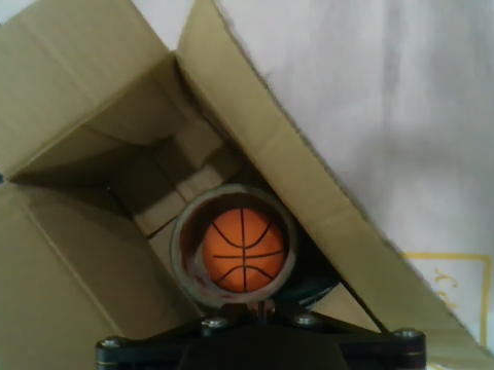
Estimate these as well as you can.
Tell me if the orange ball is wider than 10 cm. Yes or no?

No

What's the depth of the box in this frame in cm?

Roughly 25.1 cm

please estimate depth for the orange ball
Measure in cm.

Roughly 30.9 cm

